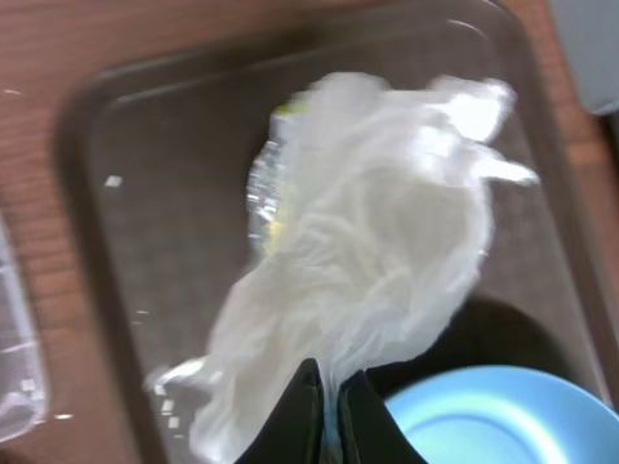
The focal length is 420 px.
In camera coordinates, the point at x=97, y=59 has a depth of 0.27 m.
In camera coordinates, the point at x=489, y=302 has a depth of 0.26 m.
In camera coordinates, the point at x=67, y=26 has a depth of 0.27 m.
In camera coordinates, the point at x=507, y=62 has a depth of 0.28 m.
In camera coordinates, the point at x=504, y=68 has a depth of 0.27 m.
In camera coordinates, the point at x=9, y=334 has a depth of 0.25 m.
